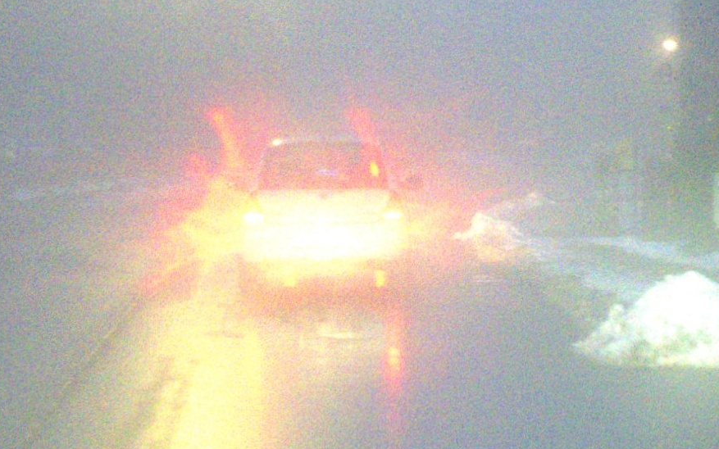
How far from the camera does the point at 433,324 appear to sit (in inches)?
985

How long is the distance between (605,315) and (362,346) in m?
4.17

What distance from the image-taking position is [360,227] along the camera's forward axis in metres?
24.9

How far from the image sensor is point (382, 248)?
979 inches

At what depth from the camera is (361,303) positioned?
81.7ft

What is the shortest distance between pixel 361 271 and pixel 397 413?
4.24 ft

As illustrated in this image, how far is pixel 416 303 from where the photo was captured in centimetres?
2487

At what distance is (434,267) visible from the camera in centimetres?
2488

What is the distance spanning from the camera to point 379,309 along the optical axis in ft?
81.8

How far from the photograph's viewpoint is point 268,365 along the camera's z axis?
81.8 feet

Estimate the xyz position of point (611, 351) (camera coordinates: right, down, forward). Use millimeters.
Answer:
(1631, 820, 18164)

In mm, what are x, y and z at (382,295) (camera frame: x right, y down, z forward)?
(202, 622, 24919)

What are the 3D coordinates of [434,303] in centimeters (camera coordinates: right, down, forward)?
(67, 70, 2486)

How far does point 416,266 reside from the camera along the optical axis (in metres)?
24.9
